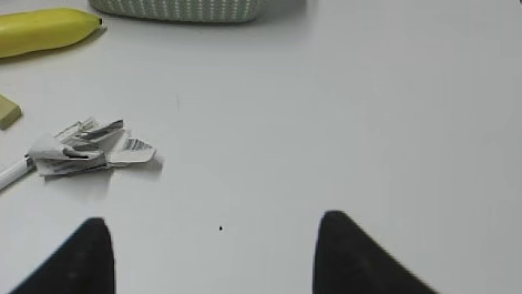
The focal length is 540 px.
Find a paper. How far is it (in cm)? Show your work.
Location: (90, 147)
Opposite edges: (28, 154), (132, 138)
Size in the image = √((132 - 28)² + (154 - 138)²) = 105 px
Actual size ≈ 7.7 cm
Distance from the camera = focal length × actual size / size in the image = 540 × 7.7 / 105 = 39.6 cm
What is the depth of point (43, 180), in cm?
40.3
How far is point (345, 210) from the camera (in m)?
0.389
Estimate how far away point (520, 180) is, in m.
0.407
